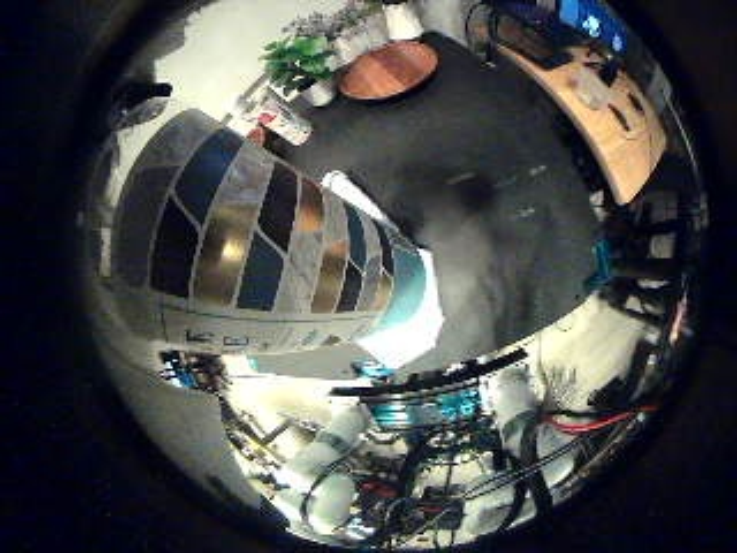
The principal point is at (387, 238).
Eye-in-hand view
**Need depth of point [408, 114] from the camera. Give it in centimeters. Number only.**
34

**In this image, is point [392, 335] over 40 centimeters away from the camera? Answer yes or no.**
no

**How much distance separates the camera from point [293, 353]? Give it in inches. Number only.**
15

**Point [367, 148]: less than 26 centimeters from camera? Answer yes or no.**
no

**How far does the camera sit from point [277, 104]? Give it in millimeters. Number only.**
287

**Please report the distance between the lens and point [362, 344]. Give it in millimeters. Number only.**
288

